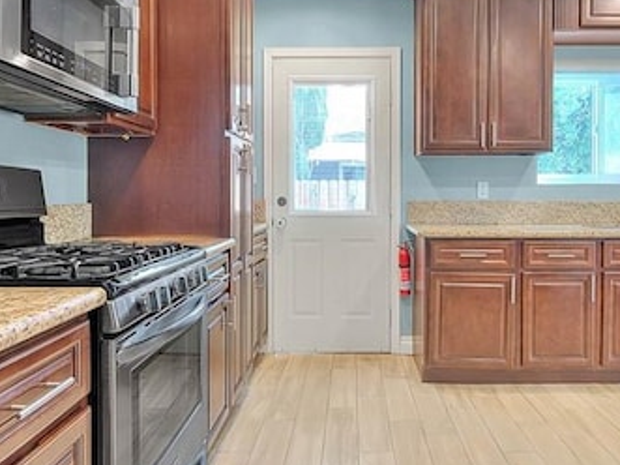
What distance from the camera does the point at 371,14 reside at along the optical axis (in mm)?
4051

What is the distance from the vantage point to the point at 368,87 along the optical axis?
4.10 metres

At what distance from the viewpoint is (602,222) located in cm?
392

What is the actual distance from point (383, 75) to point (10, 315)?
339 centimetres

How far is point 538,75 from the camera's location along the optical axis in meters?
3.61

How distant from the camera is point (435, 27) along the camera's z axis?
363 centimetres

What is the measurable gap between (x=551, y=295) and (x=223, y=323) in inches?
76.3

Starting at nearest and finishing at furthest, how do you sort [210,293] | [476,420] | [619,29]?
[210,293] < [476,420] < [619,29]

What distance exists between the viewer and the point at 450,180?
4.05m

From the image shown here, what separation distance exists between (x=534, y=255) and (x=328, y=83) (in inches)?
72.1

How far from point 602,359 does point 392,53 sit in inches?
94.0

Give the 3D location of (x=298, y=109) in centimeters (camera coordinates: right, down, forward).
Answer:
(-7, -88, 419)

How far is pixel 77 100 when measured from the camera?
6.31ft

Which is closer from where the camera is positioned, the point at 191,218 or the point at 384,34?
the point at 191,218

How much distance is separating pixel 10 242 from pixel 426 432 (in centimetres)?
195

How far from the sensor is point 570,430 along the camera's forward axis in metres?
2.80

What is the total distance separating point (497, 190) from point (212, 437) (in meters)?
2.51

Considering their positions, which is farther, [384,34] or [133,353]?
[384,34]

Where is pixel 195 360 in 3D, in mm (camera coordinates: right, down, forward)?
(-395, 447, 2155)

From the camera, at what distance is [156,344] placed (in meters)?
1.67

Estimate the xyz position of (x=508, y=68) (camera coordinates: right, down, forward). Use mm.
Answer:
(1265, -1043, 3616)

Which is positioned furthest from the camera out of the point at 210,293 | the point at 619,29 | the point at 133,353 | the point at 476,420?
the point at 619,29

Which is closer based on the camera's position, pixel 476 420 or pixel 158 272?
pixel 158 272
